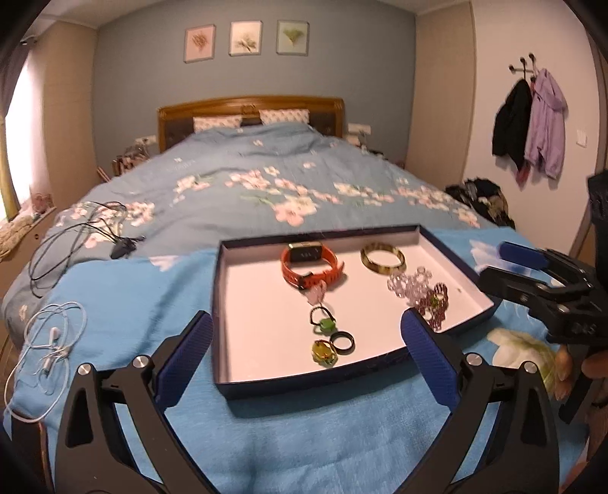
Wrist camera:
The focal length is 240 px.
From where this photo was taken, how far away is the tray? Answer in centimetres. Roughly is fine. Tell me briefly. Close to 20 centimetres.
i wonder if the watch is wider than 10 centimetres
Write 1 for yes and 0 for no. 0
